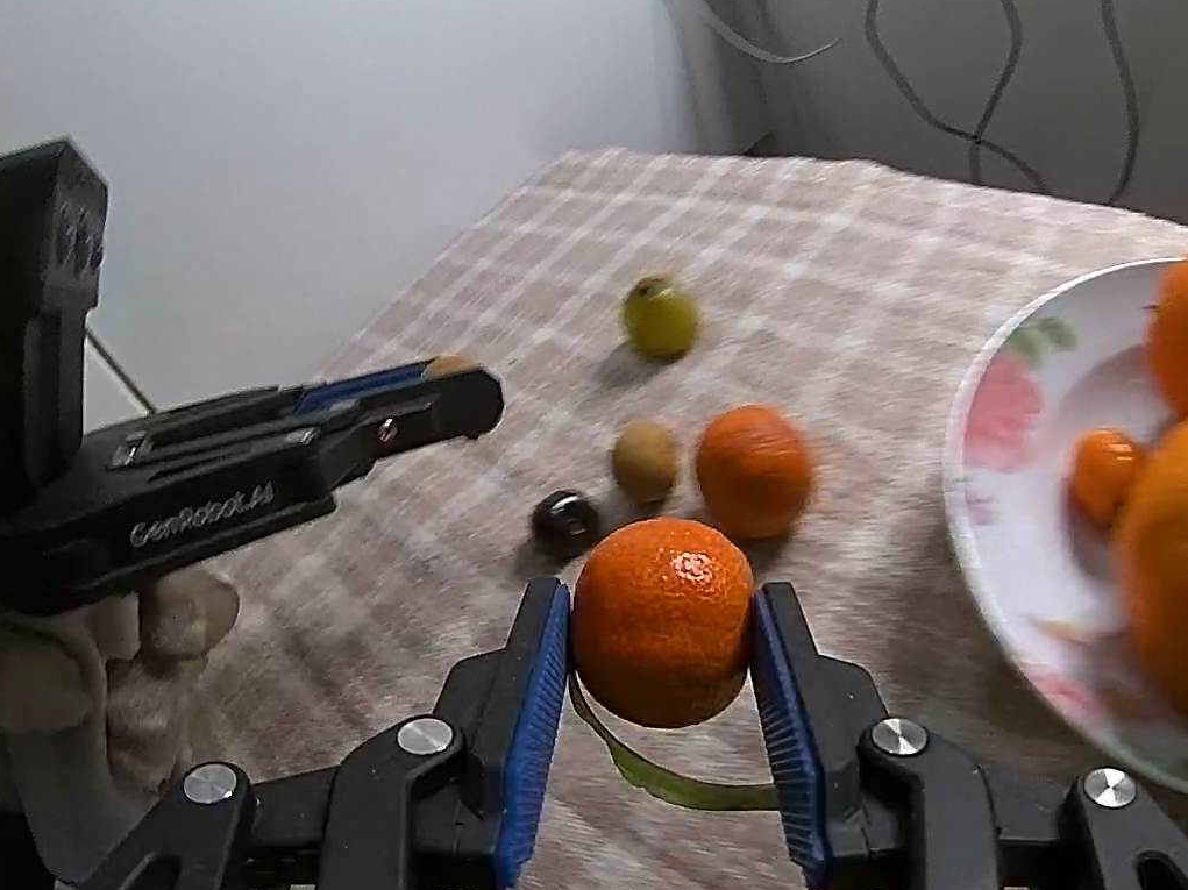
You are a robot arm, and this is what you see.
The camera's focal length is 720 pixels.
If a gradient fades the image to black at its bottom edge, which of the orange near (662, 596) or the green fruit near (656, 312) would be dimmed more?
The orange.
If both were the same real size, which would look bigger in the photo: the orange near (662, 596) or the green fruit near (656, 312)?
The orange.
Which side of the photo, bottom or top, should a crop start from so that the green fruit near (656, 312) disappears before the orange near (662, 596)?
Top.
